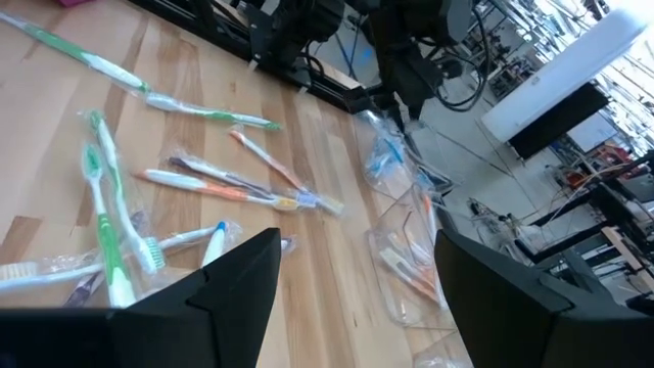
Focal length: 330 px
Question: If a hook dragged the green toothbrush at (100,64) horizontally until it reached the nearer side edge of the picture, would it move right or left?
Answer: Left

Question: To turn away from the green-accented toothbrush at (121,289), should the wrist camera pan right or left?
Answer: Right

